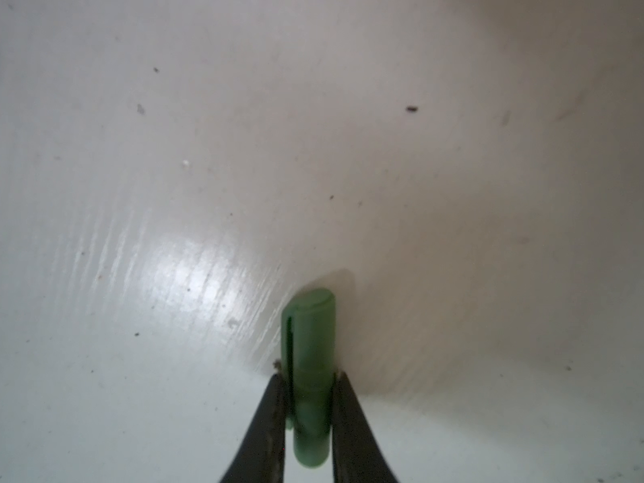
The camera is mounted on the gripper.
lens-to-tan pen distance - not in view
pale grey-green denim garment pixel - not in view
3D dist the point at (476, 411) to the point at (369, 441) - 0.060 metres
